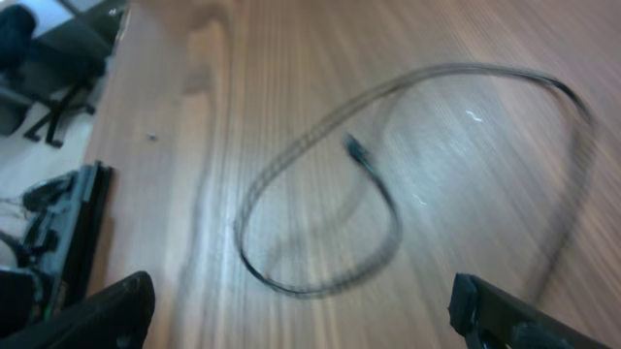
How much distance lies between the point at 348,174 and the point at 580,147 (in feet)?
0.453

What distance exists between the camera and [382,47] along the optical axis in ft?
0.903

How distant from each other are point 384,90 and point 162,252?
224 mm

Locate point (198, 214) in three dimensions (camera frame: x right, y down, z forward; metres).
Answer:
(-0.091, 0.034, 0.262)

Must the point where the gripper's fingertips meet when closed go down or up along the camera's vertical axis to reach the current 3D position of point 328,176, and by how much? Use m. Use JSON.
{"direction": "up", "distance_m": 0.032}

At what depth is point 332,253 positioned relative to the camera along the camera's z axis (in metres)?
0.204

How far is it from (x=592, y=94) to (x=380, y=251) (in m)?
0.163

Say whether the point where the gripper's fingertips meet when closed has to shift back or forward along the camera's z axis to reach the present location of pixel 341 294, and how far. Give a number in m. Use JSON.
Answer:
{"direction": "forward", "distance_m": 0.096}

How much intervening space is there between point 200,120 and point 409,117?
206mm

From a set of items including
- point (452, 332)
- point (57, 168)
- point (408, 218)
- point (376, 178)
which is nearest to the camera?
point (452, 332)

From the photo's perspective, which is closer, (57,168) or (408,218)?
(408,218)

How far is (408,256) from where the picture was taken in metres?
0.187

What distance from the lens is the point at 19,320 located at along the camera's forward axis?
22.8 cm

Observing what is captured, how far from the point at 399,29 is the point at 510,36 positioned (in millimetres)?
88

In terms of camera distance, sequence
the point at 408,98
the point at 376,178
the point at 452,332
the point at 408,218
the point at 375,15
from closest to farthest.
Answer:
the point at 452,332 < the point at 408,218 < the point at 376,178 < the point at 408,98 < the point at 375,15

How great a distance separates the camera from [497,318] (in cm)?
7.6

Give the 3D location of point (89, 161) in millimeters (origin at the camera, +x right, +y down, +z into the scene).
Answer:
(-252, -14, 361)

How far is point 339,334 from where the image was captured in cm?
18.0

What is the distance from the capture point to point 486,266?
17.0 cm

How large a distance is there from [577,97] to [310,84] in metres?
0.193

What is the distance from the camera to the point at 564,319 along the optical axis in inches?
5.85

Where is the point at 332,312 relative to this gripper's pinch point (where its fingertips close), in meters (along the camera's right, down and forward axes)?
(0.015, 0.048, 0.093)

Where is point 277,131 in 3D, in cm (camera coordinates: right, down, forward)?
(-2.6, -3.7, 27.4)

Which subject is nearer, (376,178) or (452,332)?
(452,332)

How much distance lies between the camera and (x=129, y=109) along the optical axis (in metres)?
0.385

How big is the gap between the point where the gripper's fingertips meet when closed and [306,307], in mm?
111
